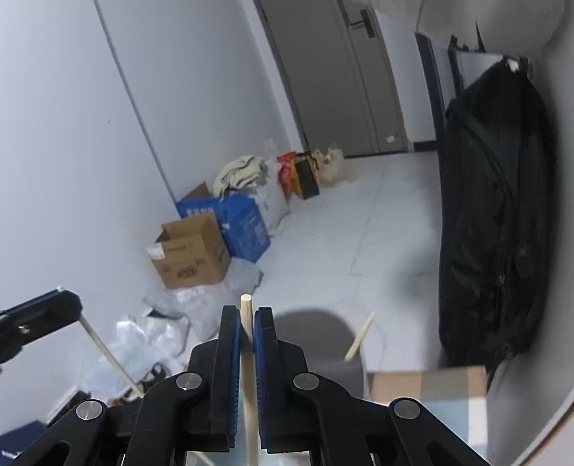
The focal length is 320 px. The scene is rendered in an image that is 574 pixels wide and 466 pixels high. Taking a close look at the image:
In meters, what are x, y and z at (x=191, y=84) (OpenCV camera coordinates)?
(-0.495, -0.802, 1.557)

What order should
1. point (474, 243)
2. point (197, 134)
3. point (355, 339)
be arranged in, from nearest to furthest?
point (355, 339) < point (474, 243) < point (197, 134)

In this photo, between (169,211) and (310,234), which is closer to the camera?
(169,211)

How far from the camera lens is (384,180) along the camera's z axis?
6.492ft

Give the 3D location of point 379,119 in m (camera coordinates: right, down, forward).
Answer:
(0.713, -0.846, 2.281)

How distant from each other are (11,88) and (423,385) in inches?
52.40

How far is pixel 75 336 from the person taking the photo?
0.94m

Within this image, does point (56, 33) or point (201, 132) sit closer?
point (56, 33)

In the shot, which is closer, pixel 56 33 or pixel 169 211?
pixel 56 33

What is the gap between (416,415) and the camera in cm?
6.9

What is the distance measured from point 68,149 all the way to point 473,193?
3.925ft

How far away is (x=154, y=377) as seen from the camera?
916mm

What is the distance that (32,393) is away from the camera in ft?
2.43

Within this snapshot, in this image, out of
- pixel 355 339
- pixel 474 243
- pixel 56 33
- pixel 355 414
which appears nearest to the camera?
pixel 355 414

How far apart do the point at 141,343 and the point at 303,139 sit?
207.6cm

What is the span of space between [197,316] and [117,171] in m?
0.66

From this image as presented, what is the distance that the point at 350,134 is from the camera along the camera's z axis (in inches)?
96.11

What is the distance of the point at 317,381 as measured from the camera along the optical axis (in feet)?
0.28

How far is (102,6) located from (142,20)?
0.25 meters

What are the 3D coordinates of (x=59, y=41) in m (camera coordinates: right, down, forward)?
(-0.843, -0.749, 0.851)

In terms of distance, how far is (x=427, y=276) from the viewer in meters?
1.14

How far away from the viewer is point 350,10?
1875 mm

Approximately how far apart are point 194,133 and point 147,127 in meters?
0.31
